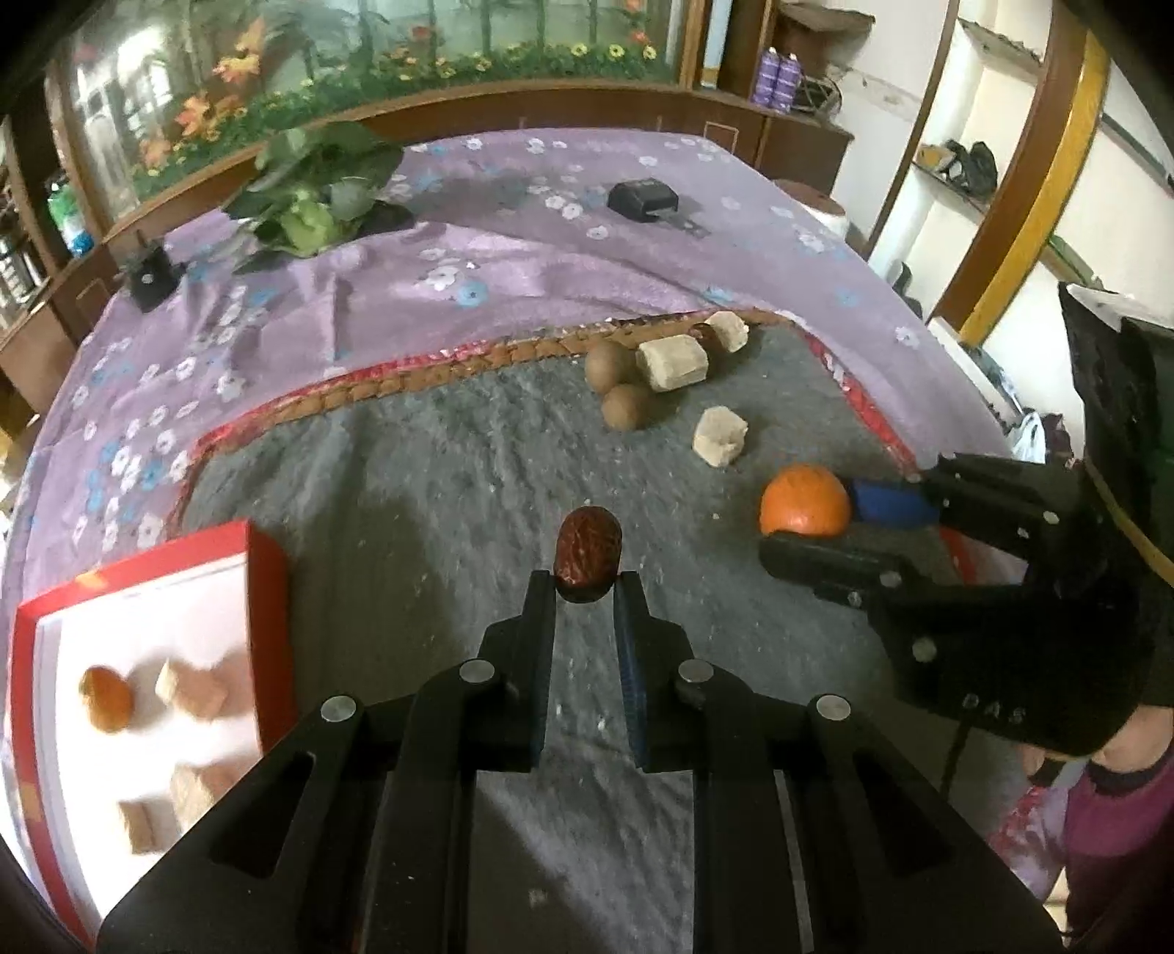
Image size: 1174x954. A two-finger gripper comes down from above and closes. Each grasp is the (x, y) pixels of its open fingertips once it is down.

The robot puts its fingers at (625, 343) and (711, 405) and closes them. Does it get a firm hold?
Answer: Yes

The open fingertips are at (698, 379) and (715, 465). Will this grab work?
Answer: No

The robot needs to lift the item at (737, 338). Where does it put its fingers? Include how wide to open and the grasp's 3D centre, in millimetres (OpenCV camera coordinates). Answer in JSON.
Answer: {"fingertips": [[625, 336], [707, 413]], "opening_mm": 63, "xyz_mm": [42, -54, 222]}

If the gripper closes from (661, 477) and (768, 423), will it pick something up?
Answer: Yes

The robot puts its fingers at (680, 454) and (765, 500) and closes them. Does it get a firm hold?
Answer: No

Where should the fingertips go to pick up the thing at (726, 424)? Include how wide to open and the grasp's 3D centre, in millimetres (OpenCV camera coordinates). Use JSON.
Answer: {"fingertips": [[676, 422], [759, 464]], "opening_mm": 45, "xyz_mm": [65, -17, 208]}

